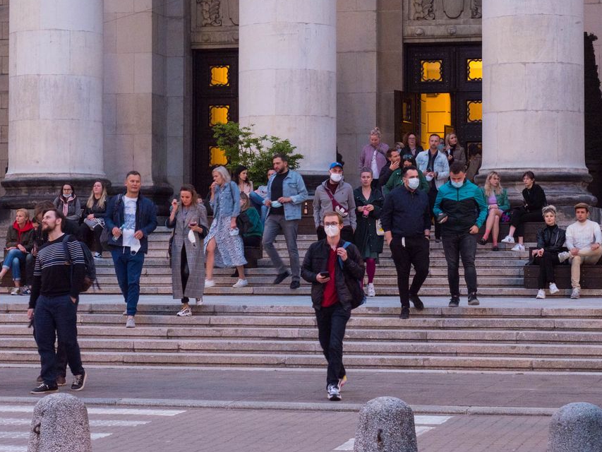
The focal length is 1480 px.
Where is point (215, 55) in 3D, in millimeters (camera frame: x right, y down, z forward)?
(-1972, -3937, 34122)

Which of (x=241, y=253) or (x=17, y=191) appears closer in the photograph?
(x=241, y=253)

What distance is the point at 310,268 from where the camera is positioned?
15187mm

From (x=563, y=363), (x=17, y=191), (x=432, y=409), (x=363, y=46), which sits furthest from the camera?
(x=363, y=46)

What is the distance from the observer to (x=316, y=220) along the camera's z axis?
2180 centimetres

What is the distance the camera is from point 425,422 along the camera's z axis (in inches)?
542

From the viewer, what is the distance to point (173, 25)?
110ft

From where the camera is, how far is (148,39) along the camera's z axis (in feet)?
107

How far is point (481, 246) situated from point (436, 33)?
9.34 metres

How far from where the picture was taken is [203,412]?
1465 cm

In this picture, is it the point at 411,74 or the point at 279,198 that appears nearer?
the point at 279,198

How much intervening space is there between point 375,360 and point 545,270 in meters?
4.60

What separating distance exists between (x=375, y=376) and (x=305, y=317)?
3107mm

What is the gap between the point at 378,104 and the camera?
108ft

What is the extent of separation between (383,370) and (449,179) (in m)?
3.64

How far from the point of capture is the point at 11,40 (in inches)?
1109

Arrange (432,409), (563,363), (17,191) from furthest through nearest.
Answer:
(17,191) → (563,363) → (432,409)

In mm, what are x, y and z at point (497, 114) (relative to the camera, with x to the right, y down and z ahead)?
(3454, -1970, 26110)

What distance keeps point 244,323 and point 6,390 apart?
14.5 feet

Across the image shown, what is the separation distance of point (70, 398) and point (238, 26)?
22.6 meters

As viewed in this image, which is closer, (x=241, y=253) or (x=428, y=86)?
(x=241, y=253)

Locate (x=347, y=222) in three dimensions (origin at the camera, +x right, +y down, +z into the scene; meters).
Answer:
(0.68, -0.05, 21.54)

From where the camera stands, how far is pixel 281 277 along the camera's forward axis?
74.3 ft
